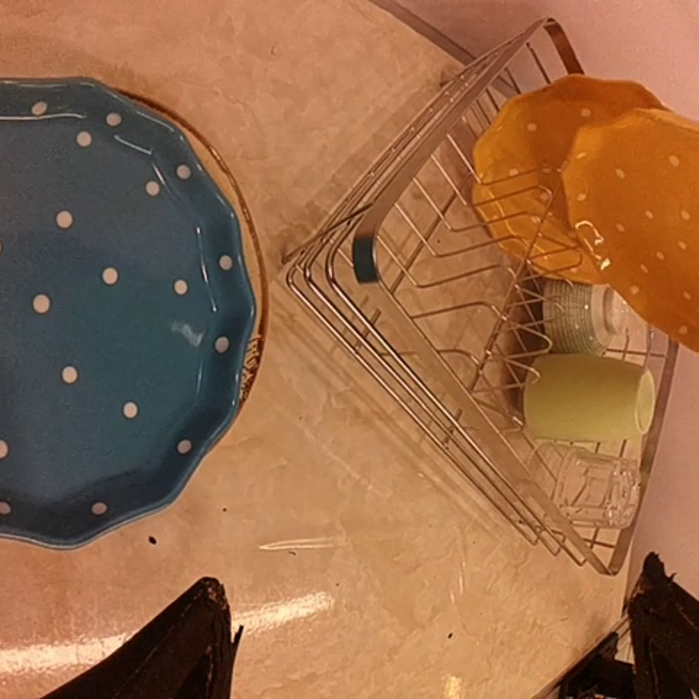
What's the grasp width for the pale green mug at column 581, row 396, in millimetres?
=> 73mm
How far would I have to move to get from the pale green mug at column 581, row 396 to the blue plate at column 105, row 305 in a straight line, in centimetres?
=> 35.5cm
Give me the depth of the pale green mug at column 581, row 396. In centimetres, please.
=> 41.7cm
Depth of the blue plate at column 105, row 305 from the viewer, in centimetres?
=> 19.6cm
